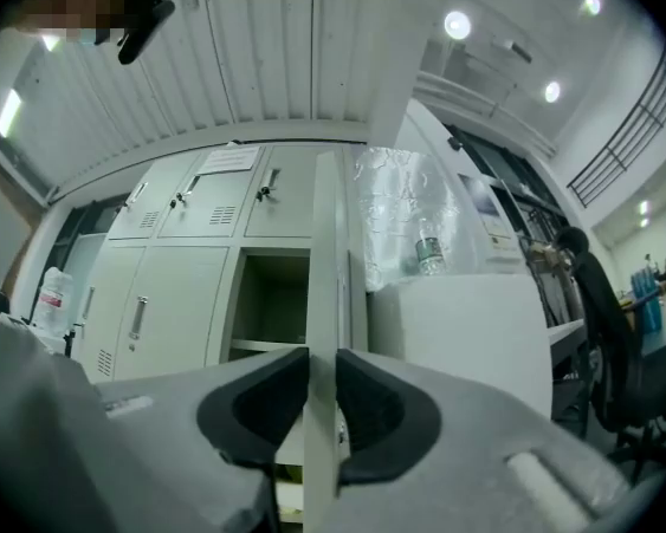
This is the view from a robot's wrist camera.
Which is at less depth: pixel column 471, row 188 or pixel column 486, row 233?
pixel column 486, row 233
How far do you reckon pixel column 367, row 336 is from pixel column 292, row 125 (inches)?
68.3
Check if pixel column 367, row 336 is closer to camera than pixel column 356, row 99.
yes
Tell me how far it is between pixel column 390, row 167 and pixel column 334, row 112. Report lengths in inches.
46.2
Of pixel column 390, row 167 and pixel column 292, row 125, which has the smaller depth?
pixel column 390, row 167
